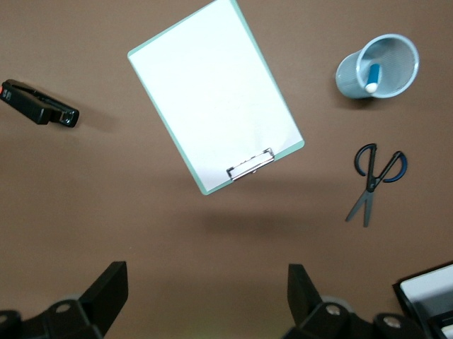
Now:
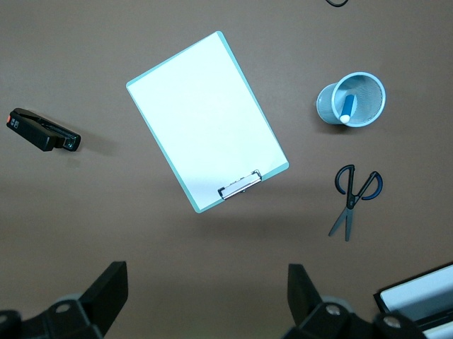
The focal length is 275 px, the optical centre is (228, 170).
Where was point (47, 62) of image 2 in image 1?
[41, 29]
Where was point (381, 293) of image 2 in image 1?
[402, 283]
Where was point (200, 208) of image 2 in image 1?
[207, 190]
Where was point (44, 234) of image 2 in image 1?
[42, 215]
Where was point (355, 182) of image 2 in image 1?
[377, 163]
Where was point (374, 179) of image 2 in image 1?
[398, 159]
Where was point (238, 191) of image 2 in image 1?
[248, 172]
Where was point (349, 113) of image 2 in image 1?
[376, 82]
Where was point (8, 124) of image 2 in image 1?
[0, 96]
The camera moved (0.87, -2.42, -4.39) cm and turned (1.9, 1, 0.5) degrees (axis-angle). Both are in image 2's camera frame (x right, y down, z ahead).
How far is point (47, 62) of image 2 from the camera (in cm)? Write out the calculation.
In image 1: (41, 29)
Lens distortion: small
With the camera's turn undone = (41, 29) rotated by (-1.9, -1, -0.5) degrees = (36, 40)
Shift in y = 40 − 62 = -22 px
Pixels from centre = 40 − 170 = -130 px
Depth = (focal length × move down − pixels from centre × move ahead) / shift = (275 × (-2.42) − (-130) × (-4.39)) / (-22) = (-665.5 − 570.7) / (-22) = -1236.2 / (-22) = 56.2 cm
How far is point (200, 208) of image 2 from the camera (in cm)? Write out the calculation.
In image 1: (207, 190)
Lens distortion: small
With the camera's turn undone = (207, 190) rotated by (-1.9, -1, -0.5) degrees = (202, 199)
Shift in y = 199 − 208 = -9 px, too small to triangulate
Depth ≈ 58.8 cm
